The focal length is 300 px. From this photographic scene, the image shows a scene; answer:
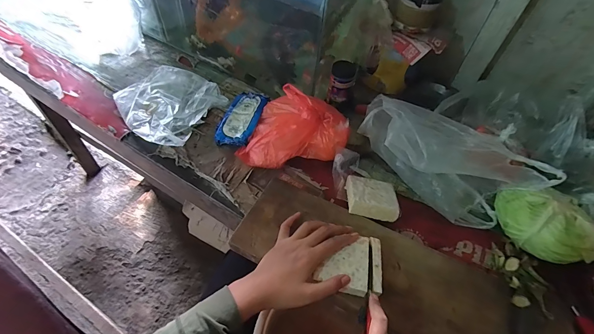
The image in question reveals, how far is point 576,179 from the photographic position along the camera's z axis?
21.10 inches

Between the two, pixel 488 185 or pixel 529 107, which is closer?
pixel 488 185

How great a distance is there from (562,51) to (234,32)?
29.39 inches

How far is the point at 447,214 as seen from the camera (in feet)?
1.795

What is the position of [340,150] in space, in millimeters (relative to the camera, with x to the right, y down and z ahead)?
(85, -31, 574)

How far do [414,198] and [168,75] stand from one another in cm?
64.0

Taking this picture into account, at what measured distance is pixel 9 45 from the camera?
2.563ft

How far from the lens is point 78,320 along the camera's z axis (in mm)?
1005

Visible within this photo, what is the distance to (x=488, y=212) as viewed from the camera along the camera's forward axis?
0.548 m

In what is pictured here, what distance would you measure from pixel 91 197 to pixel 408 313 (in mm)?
1362

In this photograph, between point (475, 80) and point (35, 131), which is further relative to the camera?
point (35, 131)

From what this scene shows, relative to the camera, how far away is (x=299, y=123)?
563 millimetres

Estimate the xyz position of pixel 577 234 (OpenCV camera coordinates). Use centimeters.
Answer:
(43.5, 10.5, 45.9)

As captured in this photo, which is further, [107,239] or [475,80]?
[107,239]

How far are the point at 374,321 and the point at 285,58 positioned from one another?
23.24 inches

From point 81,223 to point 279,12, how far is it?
1.168 metres

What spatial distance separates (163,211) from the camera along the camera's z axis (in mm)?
1275

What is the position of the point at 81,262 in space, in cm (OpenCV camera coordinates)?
(-81.7, 36.1, 112.4)

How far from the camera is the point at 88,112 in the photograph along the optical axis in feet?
2.201

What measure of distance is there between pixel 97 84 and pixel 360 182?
2.219ft

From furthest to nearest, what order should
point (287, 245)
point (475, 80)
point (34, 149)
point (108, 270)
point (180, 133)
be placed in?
point (34, 149) → point (108, 270) → point (475, 80) → point (180, 133) → point (287, 245)

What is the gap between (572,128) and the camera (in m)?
0.514

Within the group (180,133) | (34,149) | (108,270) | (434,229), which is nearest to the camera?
(434,229)
